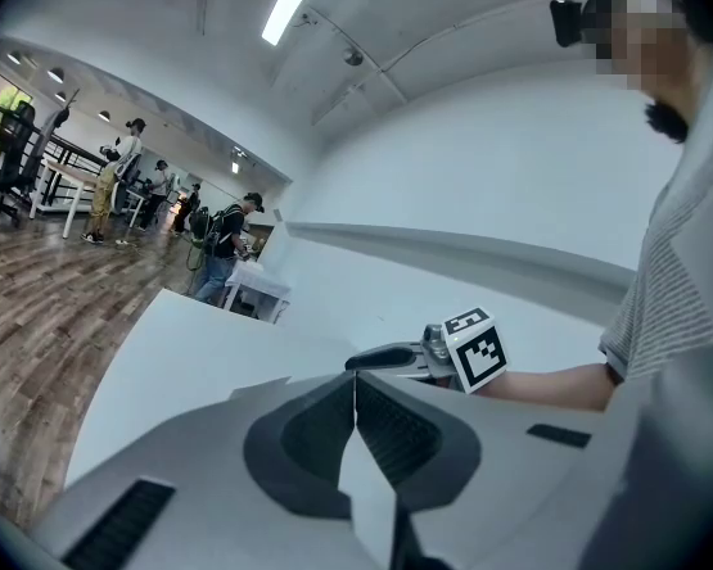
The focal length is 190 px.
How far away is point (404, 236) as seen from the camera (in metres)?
1.114

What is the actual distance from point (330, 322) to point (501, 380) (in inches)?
49.86

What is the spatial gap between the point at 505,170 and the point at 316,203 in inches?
71.29

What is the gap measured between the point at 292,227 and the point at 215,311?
89.94 inches

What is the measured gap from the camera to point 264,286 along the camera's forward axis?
1855mm

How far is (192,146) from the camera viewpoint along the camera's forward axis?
3.414 meters

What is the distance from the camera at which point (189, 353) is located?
1.247 feet

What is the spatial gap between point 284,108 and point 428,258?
10.543ft

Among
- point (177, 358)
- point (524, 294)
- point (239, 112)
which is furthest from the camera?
point (239, 112)

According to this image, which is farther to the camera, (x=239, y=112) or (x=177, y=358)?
(x=239, y=112)

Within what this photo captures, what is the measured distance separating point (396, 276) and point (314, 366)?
67.8 cm

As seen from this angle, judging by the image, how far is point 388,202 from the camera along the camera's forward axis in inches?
45.81

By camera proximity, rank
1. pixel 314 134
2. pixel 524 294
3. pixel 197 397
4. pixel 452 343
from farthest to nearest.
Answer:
1. pixel 314 134
2. pixel 524 294
3. pixel 197 397
4. pixel 452 343

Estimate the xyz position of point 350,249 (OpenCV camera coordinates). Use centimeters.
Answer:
(-5.1, -28.4, 153.4)

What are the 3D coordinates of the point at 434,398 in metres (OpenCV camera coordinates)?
(0.033, 0.049, 0.074)

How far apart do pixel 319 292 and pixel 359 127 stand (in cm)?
225.2

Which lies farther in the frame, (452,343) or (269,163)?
(269,163)

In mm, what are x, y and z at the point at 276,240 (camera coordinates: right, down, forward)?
(-1234, -683, 2818)

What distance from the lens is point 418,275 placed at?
1015 millimetres

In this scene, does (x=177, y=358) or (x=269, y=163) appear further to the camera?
(x=269, y=163)

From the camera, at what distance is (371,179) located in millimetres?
1416

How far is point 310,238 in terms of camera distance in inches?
84.77

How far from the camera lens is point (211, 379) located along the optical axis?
0.357 meters
